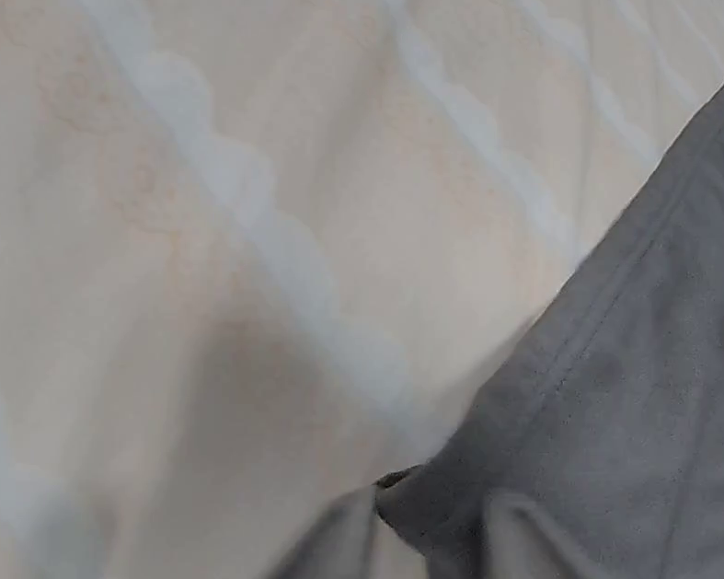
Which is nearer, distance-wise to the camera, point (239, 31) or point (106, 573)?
point (106, 573)

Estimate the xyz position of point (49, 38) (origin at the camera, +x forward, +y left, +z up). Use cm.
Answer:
(9.8, 7.9, 6.0)

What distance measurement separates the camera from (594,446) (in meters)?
0.118

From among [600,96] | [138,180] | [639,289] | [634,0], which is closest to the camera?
[138,180]

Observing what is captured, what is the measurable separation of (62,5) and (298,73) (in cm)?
6.6

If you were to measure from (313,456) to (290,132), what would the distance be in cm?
7.7

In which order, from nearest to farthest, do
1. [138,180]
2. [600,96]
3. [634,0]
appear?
[138,180] < [600,96] < [634,0]

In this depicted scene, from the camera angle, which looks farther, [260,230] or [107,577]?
[260,230]

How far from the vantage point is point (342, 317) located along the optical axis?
0.110m

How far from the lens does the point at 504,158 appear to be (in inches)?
5.55

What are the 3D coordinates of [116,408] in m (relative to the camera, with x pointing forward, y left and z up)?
(0.089, 0.048, -0.023)

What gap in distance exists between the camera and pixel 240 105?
11.3cm

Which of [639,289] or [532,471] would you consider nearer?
[532,471]

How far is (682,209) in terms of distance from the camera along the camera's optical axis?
16.2cm

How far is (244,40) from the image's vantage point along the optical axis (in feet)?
0.387

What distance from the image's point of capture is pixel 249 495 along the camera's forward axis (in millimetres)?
94

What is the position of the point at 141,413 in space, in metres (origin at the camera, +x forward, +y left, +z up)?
(0.090, 0.044, -0.025)

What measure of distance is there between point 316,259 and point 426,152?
4.7 centimetres

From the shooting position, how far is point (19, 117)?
92mm

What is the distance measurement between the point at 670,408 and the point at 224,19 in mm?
178

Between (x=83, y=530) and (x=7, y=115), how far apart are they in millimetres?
89

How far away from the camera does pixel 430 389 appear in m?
0.113

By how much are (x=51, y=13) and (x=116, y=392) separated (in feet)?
0.310
